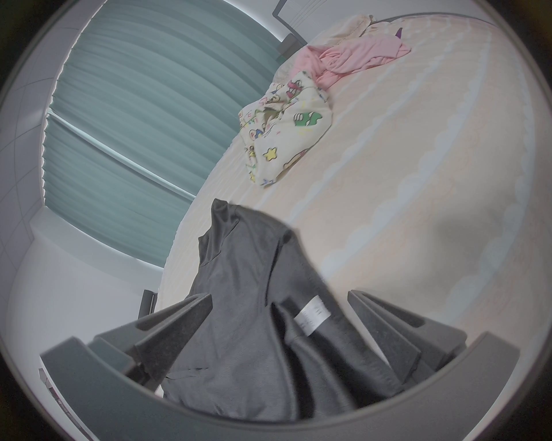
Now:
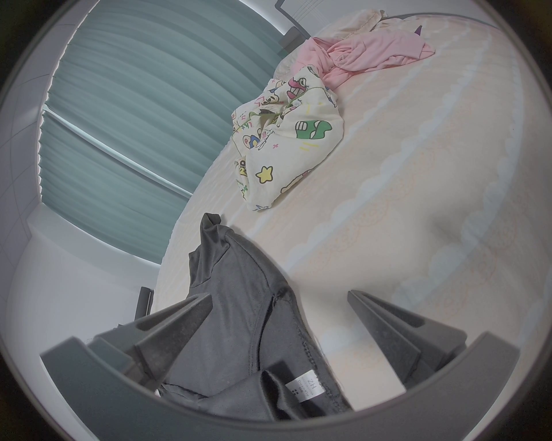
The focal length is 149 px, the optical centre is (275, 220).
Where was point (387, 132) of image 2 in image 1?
[364, 115]
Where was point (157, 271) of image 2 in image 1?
[160, 273]
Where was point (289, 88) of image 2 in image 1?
[288, 89]
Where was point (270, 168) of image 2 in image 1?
[274, 148]
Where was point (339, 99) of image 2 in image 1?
[330, 97]
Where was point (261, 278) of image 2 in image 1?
[269, 232]
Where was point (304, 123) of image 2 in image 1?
[301, 115]
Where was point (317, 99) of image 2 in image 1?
[310, 96]
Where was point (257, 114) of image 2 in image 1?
[262, 111]
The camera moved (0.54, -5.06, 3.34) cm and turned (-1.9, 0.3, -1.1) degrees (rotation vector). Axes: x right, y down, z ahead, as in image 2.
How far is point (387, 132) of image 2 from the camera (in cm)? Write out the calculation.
In image 1: (364, 115)
Lens distortion: too large to triangulate
Depth ≈ 11.3 cm
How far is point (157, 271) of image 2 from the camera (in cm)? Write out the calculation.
In image 1: (160, 273)
Lens distortion: too large to triangulate
Depth ≈ 202.1 cm
